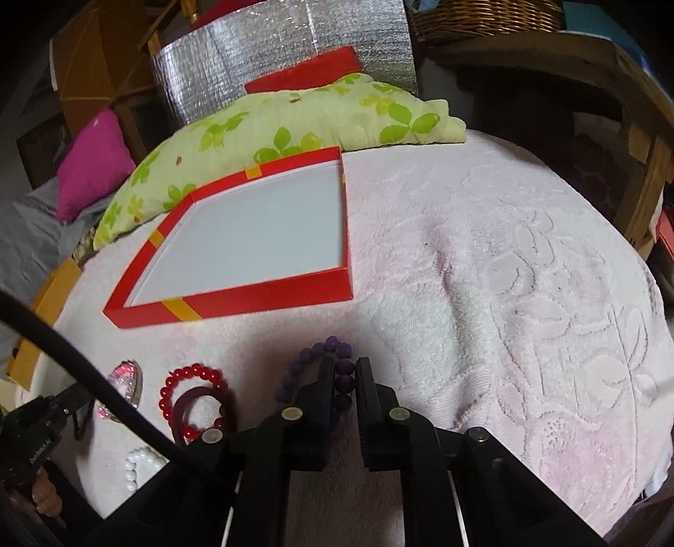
Estimate the distance that separates point (x=496, y=343) and point (x=382, y=278).
A: 165mm
B: 94mm
Answer: B: 94mm
What's the camera's distance to point (x=246, y=143)?
A: 189mm
B: 375mm
C: 266mm
Answer: B: 375mm
What's the distance to point (x=307, y=153) from the camera position?
A: 589mm
B: 1787mm
C: 1026mm
D: 339mm
Answer: D: 339mm
Of point (x=431, y=417) and point (x=272, y=440), which one is farther from the camera?
A: point (x=272, y=440)
B: point (x=431, y=417)
Answer: B: point (x=431, y=417)
Where along the depth axis is point (x=496, y=343), counting from the camera?
A: 51mm
B: 82mm
C: 133mm
Answer: C: 133mm
Next, the distance between point (x=431, y=417) and point (x=307, y=153).
A: 690mm
B: 365mm
Answer: B: 365mm
Looking at this photo, what's the depth of point (x=382, y=278)?
A: 191mm
B: 128mm
Answer: A: 191mm
